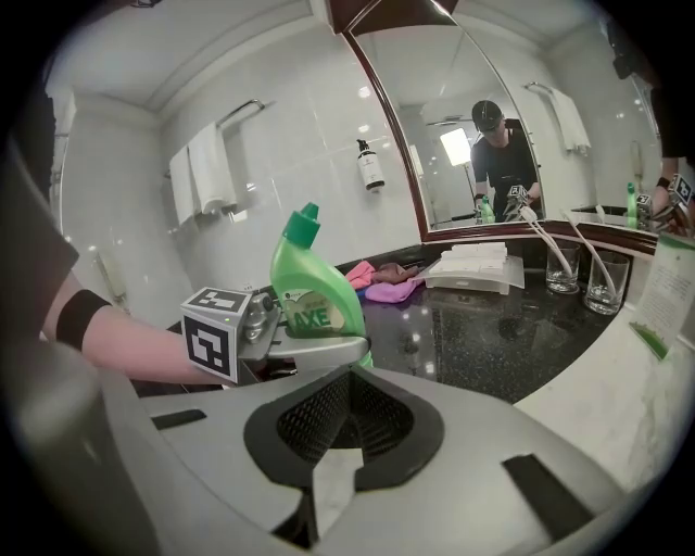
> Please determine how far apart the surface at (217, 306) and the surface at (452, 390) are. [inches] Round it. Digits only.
8
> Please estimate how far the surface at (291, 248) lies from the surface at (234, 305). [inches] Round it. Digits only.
3
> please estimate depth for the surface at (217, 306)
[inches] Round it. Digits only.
5
